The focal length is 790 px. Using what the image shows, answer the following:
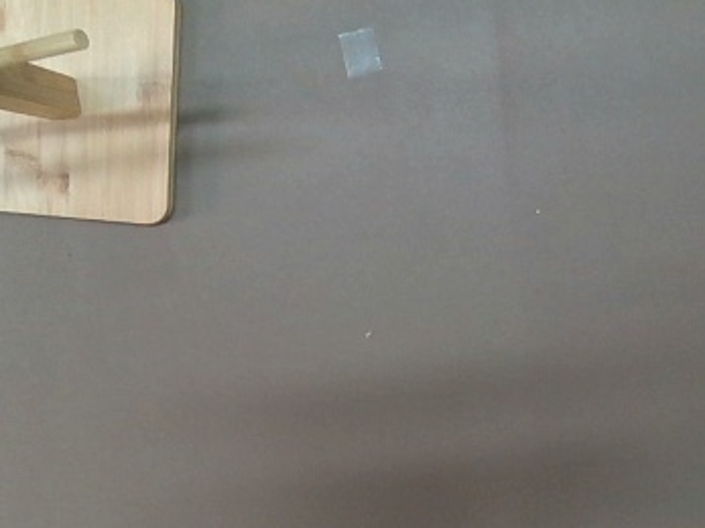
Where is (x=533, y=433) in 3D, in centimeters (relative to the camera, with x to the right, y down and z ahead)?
(12.9, 12.1, 54.8)

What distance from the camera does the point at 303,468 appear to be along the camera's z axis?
1.872 ft

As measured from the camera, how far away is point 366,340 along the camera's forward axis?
21.99 inches

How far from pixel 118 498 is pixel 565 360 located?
0.345 meters

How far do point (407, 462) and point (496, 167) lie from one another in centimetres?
21.8

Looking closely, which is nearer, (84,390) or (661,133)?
(661,133)

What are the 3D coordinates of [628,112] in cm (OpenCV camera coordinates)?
(18.6, -10.2, 52.6)

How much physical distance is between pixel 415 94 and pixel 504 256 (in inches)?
4.97

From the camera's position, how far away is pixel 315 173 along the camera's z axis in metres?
0.555

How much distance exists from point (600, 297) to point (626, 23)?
184 millimetres

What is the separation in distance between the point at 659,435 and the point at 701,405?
0.120 feet

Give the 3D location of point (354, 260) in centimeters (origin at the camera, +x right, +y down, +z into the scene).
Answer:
(0.2, -0.1, 55.6)

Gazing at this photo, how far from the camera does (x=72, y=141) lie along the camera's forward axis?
22.34 inches

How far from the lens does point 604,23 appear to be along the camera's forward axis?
0.524 meters

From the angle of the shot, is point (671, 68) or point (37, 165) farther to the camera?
point (37, 165)

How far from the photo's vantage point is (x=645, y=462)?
0.539 meters

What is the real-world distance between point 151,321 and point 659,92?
0.387 metres

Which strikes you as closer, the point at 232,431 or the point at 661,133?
the point at 661,133

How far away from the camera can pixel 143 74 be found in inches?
21.97

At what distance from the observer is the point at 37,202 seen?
573 mm

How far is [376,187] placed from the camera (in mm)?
550
